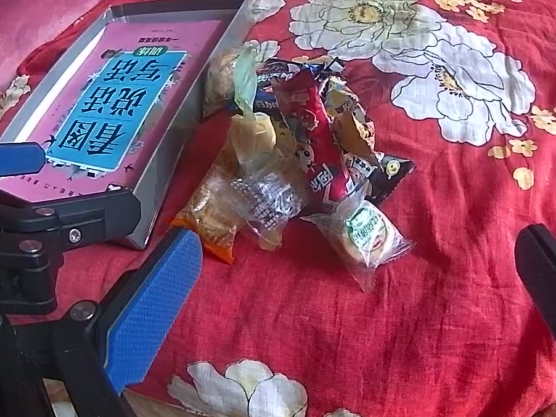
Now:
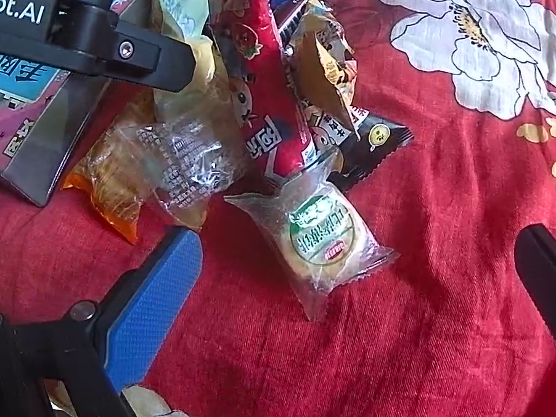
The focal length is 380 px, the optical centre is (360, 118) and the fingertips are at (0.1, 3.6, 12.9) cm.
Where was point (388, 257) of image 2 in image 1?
[409, 245]
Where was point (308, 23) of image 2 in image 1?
[334, 97]
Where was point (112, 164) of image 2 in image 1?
[209, 209]
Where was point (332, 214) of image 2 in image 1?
[371, 219]
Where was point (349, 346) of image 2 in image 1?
[393, 302]
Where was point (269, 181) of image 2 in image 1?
[326, 205]
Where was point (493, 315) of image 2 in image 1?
[482, 271]
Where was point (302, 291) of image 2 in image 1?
[358, 271]
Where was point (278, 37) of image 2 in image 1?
[326, 114]
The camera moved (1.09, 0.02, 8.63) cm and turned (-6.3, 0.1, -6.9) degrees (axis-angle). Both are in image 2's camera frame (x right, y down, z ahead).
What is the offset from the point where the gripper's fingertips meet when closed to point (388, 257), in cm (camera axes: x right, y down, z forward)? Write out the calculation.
In image 1: (409, 245)
Lens distortion: small
With the camera's turn undone = (409, 245) rotated by (6.3, -0.1, 6.9) degrees = (394, 205)
Parallax in y = 205 - 257 = -52 px
Pixels from centre = 205 - 118 = 87 px
Depth = (focal length * move down - pixels from centre * move ahead) / parallax = (380 * 0.02 - 87 * 8.63) / (-52) = (7.6 - 750.81) / (-52) = -743.21 / (-52) = 14.3 cm
Right of the camera ~ 1.1 cm
Down from the camera ~ 5.5 cm
From the fingertips = (right, down, depth) - fingertips = (1.1, 5.5, 14.3) - (0.1, 3.6, 12.9) = (1.0, 1.9, 1.4) cm
If I closed now, would that point be between the fingertips? no
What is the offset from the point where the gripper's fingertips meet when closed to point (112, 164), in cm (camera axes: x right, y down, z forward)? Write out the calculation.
In image 1: (209, 209)
Lens distortion: too large to triangulate
Depth ~ 14.4 cm
Right of the camera ~ -11.2 cm
Down from the camera ~ 2.1 cm
From the fingertips = (right, down, depth) - fingertips = (-11.2, 2.1, 14.4) - (0.1, 3.6, 12.9) = (-11.3, -1.5, 1.5) cm
If I closed now, would that point be between the fingertips? no
